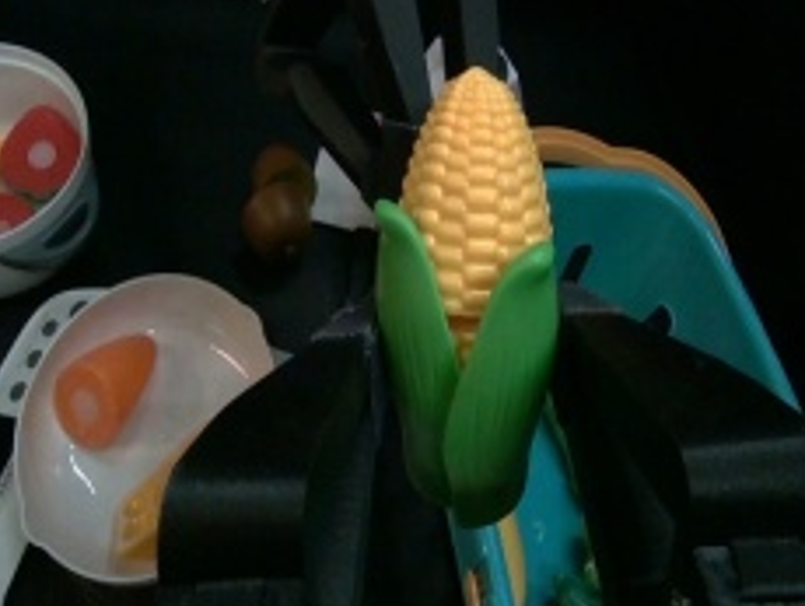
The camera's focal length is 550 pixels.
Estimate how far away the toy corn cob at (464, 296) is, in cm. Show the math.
Actual size: about 3.4 cm
Edge pixels: (379, 299), (553, 293)
Apparent size = sqrt((553 - 379)^2 + (299 - 293)^2) = 174 px
Distance = focal length * actual size / apparent size = 550 * 3.4 / 174 = 10.7 cm
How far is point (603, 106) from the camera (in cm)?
55.5
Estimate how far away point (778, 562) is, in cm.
7.0
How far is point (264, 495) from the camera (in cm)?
7.2
